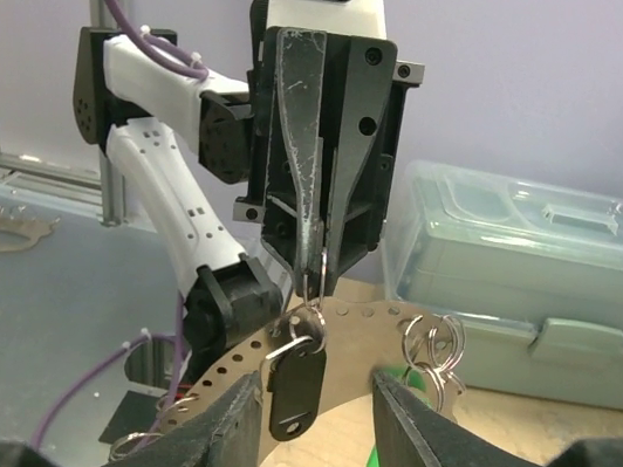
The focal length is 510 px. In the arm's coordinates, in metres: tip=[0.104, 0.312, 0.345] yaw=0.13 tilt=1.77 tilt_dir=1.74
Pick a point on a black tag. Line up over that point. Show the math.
Black tag: pixel (296, 390)
Where the gripper would land: below the picture
Gap right in the picture ≈ -0.002 m
Gap up in the picture ≈ 0.023 m
Picture right, in the arm's axes = (cos(yaw), sin(yaw)) = (cos(0.13), sin(0.13)) = (0.992, 0.130)
Picture up, in the arm's axes = (-sin(yaw), cos(yaw)) = (-0.130, 0.992)
Move = gap right × picture right + gap up × picture up = -0.002 × (0.992, 0.130) + 0.023 × (-0.130, 0.992) = (-0.005, 0.023) m
New position = tip + move = (0.104, 0.312) + (-0.005, 0.023) = (0.099, 0.335) m
Distance to move = √((-0.005)² + 0.023²) = 0.024 m
Lined up before the move (within 0.02 m)? 0.024 ≥ 0.02, so no
